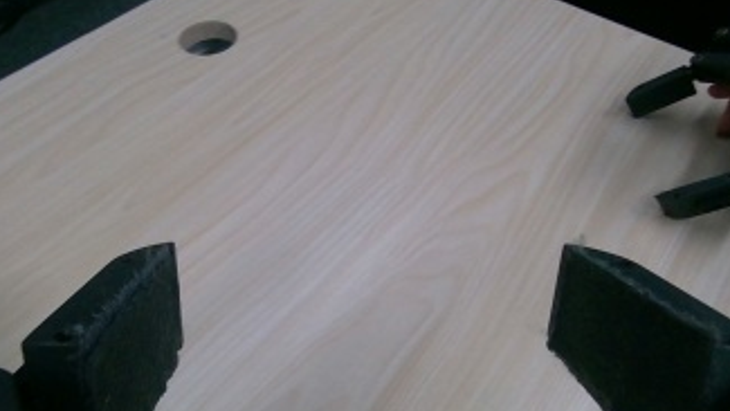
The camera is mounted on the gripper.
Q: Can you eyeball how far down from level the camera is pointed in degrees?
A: 52
